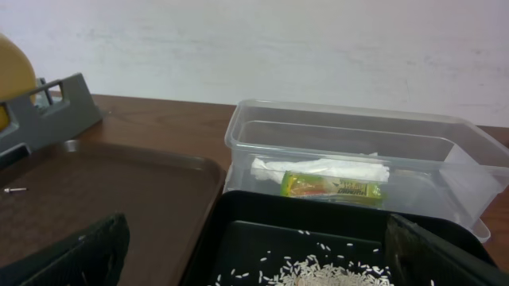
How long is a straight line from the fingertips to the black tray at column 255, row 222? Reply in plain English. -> From the end effector fingertips to the black tray at column 255, row 222 it is 22.6 cm.
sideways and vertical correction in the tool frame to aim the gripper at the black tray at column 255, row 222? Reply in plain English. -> Aligning the claw with the black tray at column 255, row 222 in the gripper's frame takes 0.3 cm right and 14.8 cm down.
